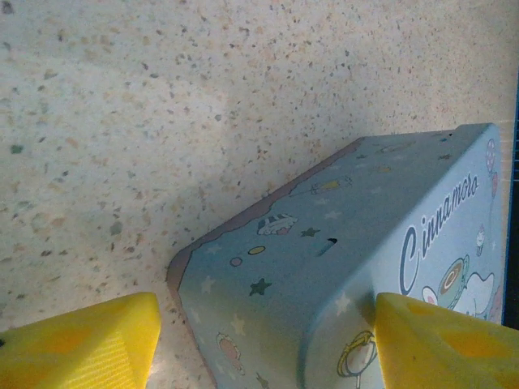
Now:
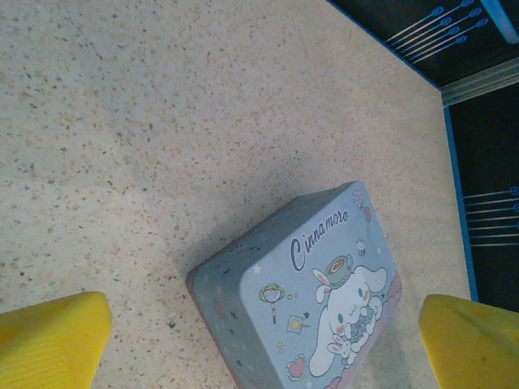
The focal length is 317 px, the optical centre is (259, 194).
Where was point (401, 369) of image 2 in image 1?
hidden
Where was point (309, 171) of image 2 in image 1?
[363, 89]
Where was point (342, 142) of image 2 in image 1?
[411, 37]
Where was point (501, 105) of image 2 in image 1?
out of view
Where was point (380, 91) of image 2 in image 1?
out of view
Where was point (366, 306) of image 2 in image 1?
hidden
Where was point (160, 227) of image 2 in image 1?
[71, 235]
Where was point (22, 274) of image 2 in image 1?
out of view
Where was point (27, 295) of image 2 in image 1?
out of view
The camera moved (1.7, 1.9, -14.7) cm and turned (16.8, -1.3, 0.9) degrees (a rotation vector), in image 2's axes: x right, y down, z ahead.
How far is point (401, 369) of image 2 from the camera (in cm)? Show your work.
Match in image 1: hidden, so can't triangulate
Depth ≈ 42.7 cm
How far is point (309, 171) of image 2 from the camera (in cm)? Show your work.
Match in image 1: (363, 89)
Lens distortion: small
Without the rotation = (363, 89) rotated by (-16.8, 1.3, -0.9) degrees = (365, 184)
Disparity in x = 365 − 309 = 56 px
Pixels from centre = 365 − 259 = 106 px
Depth = (focal length × move right − pixels from centre × move ahead) ÷ disparity = (317 × 1.7 − 106 × (-14.7)) ÷ 56 = (538.9 − (-1558.2)) ÷ 56 = 2097.1 ÷ 56 = 37.4 cm
